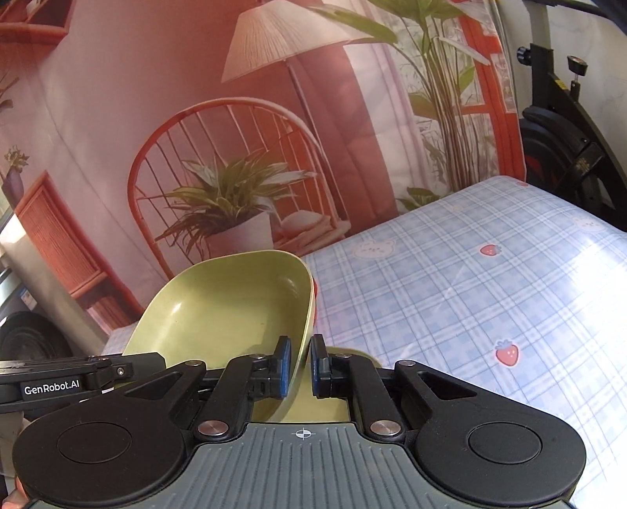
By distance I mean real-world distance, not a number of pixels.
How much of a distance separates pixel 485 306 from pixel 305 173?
40.7cm

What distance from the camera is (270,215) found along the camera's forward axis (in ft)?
1.92

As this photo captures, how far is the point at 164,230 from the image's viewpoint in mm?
571

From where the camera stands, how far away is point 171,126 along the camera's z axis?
45.6cm

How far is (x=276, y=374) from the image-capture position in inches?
3.69

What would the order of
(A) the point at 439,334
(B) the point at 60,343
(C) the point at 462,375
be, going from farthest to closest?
1. (B) the point at 60,343
2. (A) the point at 439,334
3. (C) the point at 462,375

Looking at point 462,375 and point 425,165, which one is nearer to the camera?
point 462,375

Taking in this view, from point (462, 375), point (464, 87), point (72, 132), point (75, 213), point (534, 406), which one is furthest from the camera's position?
point (75, 213)

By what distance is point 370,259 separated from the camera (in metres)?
0.43

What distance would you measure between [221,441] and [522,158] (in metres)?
0.82

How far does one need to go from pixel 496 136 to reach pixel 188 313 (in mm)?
702

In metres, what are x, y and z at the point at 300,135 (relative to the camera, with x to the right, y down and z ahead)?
(0.001, -0.257, 0.504)

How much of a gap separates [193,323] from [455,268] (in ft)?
1.02

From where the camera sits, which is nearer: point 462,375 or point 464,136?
point 462,375

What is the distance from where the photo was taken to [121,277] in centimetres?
61.5

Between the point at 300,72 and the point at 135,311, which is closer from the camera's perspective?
the point at 300,72

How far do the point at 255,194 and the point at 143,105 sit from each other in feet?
0.95

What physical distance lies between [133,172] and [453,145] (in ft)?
2.20

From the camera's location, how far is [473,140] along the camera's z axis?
0.52 metres

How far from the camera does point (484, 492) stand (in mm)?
32

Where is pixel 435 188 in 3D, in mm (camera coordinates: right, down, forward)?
(304, -191, 591)

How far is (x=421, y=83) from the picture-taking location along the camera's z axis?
1.497ft

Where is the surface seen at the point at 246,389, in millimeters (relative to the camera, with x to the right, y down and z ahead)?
(-15, 32, 76)
